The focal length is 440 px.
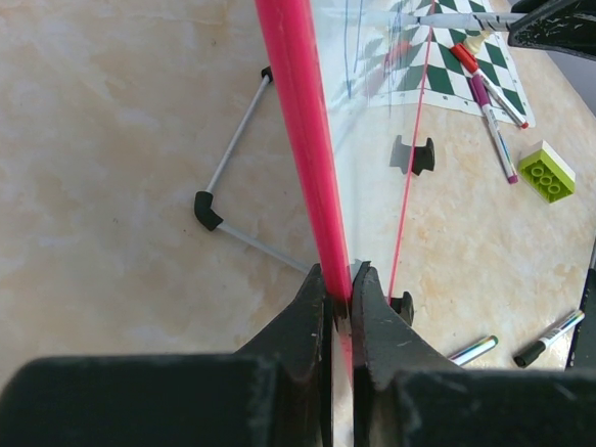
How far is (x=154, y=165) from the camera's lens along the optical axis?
0.939 ft

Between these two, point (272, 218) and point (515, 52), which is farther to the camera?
point (515, 52)

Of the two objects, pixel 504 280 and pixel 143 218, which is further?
pixel 504 280

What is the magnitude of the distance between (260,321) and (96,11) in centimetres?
23.2

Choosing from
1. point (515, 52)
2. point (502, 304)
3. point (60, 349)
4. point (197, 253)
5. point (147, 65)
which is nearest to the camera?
point (60, 349)

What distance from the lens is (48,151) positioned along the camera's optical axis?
0.847 feet

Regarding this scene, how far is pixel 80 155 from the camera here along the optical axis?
26.6 centimetres

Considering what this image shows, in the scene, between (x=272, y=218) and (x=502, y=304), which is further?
(x=502, y=304)

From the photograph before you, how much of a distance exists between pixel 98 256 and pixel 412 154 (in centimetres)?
27.2

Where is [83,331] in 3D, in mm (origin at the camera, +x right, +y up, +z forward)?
(-108, -55, 234)

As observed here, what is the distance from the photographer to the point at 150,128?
0.963 ft

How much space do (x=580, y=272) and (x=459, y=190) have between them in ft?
0.671

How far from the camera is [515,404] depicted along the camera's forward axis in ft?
0.125

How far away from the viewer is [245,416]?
0.134ft

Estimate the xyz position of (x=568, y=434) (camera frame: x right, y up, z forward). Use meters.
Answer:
(0.024, -0.019, 0.036)

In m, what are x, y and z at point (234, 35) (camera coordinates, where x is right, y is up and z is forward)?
(-0.050, 0.151, 0.358)

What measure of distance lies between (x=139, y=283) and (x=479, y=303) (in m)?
0.289

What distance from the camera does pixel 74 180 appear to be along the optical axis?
25.9 cm

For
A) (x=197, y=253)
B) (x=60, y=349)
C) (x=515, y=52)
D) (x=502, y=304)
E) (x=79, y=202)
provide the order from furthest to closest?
(x=515, y=52), (x=502, y=304), (x=197, y=253), (x=79, y=202), (x=60, y=349)

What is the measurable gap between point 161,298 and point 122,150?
0.307ft

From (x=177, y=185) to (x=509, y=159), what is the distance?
0.383 metres

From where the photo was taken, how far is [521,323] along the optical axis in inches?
16.03

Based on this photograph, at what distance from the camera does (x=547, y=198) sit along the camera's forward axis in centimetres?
51.5
